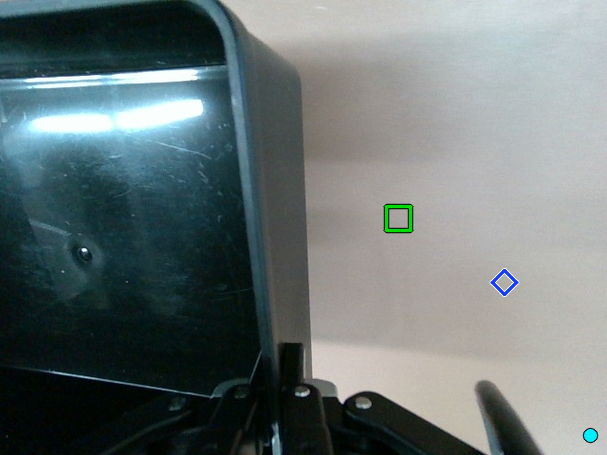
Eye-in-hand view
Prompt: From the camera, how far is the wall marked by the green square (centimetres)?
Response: 30.4

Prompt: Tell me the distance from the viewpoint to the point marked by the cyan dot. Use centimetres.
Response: 34.9

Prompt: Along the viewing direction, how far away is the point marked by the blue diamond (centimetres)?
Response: 30.6

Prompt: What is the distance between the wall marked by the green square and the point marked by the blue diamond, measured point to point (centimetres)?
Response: 10.4

